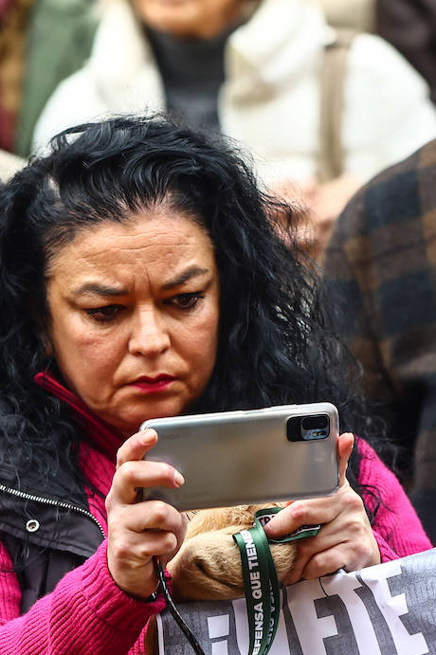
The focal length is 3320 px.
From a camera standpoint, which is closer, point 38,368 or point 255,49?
point 38,368

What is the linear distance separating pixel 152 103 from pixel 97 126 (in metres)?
3.65

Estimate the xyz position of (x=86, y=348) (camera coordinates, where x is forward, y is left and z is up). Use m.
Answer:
(4.48, 0.18, -0.03)

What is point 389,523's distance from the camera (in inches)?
188

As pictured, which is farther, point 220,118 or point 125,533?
point 220,118

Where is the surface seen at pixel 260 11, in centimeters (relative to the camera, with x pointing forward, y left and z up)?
(854, -11, 81)

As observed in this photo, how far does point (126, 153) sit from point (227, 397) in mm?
388

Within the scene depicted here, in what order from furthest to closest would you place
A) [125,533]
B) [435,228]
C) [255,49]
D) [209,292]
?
[255,49]
[435,228]
[209,292]
[125,533]

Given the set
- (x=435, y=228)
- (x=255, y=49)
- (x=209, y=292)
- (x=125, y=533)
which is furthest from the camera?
(x=255, y=49)

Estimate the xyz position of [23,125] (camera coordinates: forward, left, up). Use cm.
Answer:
(920, 54, 56)

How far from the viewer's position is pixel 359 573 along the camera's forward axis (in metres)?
4.24

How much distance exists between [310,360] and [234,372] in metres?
0.22

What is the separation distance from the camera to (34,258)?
4.73 m

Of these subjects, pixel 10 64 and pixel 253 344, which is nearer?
pixel 253 344

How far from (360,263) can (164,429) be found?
110 inches

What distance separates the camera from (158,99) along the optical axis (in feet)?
28.1

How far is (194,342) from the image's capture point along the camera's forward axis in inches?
178

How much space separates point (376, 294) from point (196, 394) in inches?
80.0

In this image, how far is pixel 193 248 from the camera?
15.0ft

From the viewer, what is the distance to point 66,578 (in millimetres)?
4073

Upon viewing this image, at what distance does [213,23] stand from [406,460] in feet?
8.20

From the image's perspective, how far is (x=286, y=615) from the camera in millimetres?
4219

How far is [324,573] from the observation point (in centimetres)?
417
